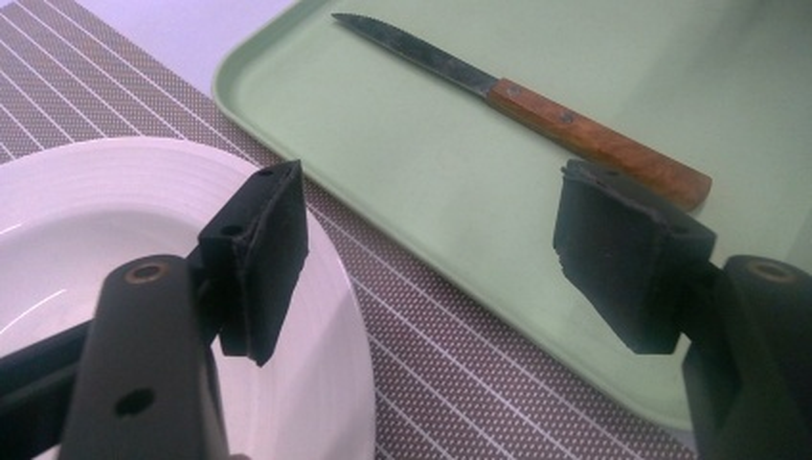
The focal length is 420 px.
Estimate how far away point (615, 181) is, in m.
0.09
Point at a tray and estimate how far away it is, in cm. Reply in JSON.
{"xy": [429, 171], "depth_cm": 18.4}
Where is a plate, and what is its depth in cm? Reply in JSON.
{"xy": [115, 221], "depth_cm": 16.0}
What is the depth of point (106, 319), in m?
0.06
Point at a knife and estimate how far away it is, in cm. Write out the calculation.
Position in the image: (537, 100)
Opposite edges: (513, 118), (528, 89)
Span in pixels = √((528 - 513)² + (118 - 89)²) = 33 px
Real span ≈ 1.4 cm
Distance = focal length · real span / span in pixels = 420 · 1.4 / 33 = 17.8 cm
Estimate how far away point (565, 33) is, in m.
0.22
